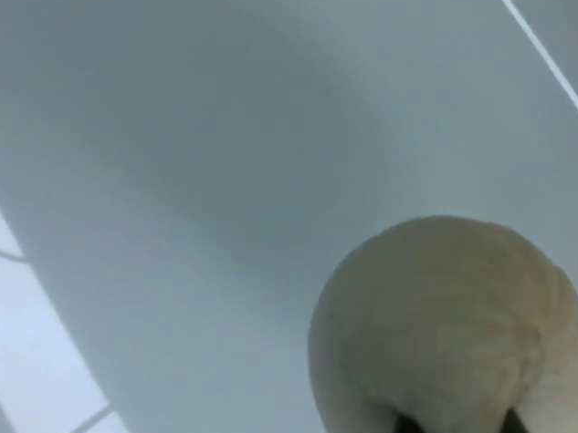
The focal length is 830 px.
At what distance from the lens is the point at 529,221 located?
17.7 centimetres

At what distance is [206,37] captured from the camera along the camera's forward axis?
209 millimetres

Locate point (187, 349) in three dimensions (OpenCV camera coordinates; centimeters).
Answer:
(-2.4, 3.2, 20.3)

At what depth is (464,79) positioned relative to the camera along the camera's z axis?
0.18m

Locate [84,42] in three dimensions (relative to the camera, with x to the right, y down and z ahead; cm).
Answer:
(-5.0, -4.3, 22.0)

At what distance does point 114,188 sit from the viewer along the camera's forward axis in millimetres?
214

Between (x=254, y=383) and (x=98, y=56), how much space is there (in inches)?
3.56

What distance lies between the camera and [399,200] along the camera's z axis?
0.19 metres

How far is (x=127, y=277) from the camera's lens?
0.21m

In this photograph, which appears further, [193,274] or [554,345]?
[193,274]

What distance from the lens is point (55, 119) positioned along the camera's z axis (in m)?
0.22

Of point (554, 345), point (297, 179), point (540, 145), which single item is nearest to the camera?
point (554, 345)

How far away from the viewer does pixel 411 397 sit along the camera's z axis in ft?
0.34

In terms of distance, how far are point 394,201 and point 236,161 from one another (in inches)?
1.58

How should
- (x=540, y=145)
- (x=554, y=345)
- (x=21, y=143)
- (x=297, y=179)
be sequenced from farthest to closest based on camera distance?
(x=21, y=143), (x=297, y=179), (x=540, y=145), (x=554, y=345)

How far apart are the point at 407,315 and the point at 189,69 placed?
0.12m

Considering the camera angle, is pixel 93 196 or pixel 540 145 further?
pixel 93 196

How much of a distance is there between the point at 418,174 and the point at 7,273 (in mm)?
107

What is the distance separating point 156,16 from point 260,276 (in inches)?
2.74

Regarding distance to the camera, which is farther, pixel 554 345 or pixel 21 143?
pixel 21 143

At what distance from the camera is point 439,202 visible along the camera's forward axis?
185 mm

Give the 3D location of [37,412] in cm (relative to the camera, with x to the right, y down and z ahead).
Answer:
(-6.1, 4.9, 21.5)

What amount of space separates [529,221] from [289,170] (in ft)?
0.19
